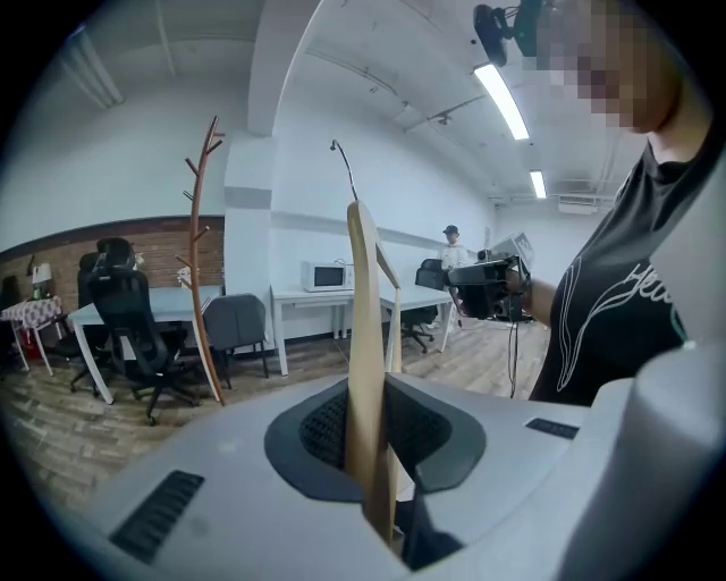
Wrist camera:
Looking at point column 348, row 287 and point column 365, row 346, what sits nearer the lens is point column 365, row 346.
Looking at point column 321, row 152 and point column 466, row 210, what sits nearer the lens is point column 321, row 152.
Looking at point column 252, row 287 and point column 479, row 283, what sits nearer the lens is point column 479, row 283.
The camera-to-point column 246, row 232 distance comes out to 1.3 metres.
